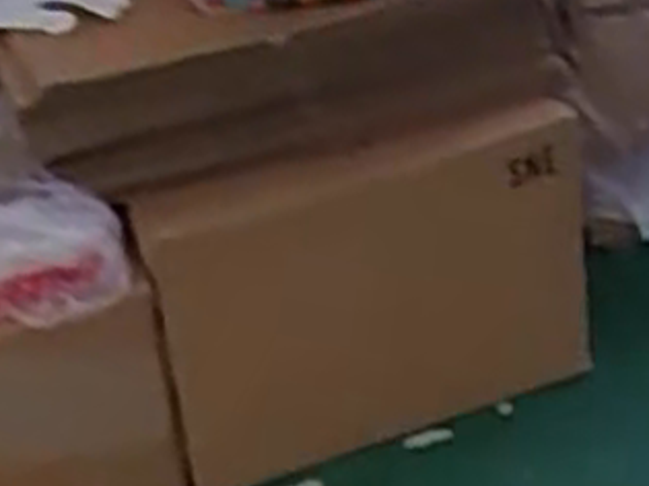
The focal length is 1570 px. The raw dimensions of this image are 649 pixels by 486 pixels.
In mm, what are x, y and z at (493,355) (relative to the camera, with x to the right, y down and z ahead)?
(192, 127, 1806)

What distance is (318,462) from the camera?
1749 mm

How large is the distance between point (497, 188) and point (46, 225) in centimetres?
49.3

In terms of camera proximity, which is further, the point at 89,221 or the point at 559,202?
the point at 559,202

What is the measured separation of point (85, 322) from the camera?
152.7 cm

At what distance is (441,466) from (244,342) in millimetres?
257

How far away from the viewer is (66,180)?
5.116 feet

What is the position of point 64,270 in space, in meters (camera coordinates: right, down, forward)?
(-0.246, 0.026, 1.495)

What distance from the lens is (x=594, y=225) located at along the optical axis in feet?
6.74

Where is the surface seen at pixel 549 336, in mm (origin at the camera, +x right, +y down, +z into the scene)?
(253, 105, 1787)

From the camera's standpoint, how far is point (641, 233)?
6.717ft

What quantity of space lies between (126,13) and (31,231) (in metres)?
0.27

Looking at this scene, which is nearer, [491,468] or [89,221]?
[89,221]

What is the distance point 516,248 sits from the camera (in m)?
1.73

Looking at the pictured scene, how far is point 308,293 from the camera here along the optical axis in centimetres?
174.8

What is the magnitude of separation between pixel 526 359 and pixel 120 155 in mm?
531

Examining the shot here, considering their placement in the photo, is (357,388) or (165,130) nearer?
(165,130)

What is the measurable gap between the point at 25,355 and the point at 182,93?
1.014ft

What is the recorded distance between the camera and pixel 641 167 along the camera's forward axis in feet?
6.16

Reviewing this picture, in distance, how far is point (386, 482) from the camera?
1.72 metres

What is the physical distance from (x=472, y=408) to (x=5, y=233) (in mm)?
603
